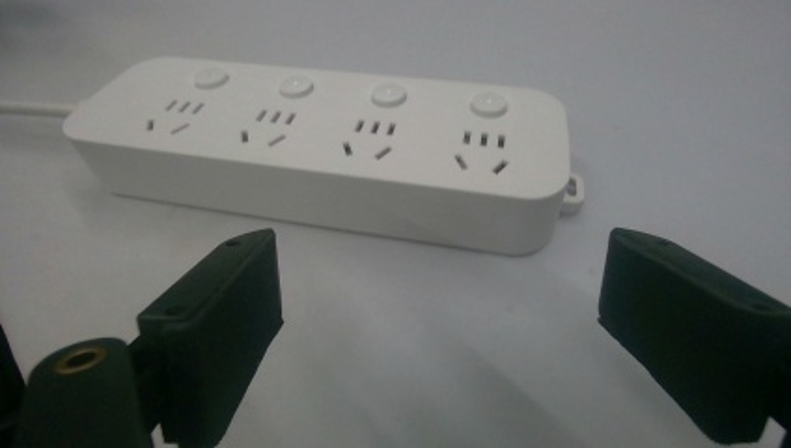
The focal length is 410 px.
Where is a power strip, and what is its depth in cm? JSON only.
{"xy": [402, 157], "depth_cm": 14.6}
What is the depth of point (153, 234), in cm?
16.8
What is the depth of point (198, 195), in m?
0.167
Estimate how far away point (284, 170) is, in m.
0.146
